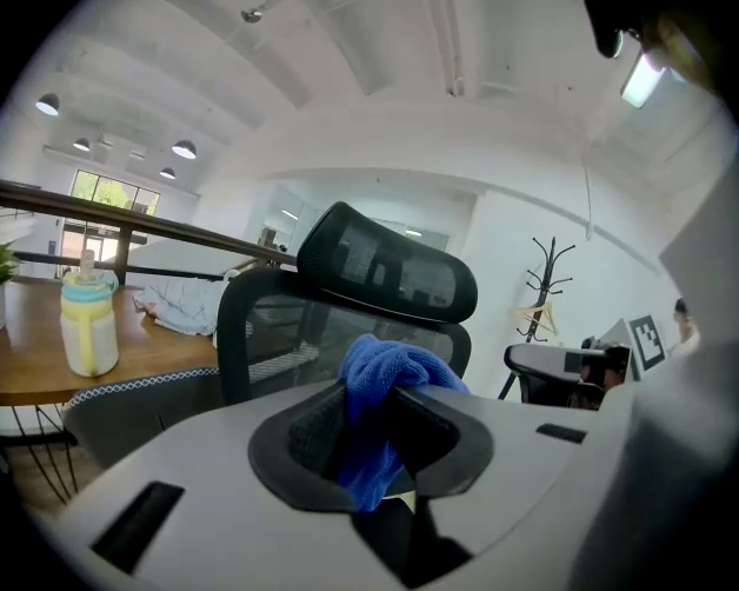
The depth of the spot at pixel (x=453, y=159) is 1.33 m.
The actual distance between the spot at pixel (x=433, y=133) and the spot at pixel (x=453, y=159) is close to 0.43 m.
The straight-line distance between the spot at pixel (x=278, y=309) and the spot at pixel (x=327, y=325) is 0.08 m.
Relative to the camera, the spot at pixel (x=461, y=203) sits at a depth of 3.01 m.
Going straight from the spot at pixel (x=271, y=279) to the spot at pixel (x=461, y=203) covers 3.81 m.
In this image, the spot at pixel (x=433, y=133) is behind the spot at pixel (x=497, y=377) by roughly 0.20 m.
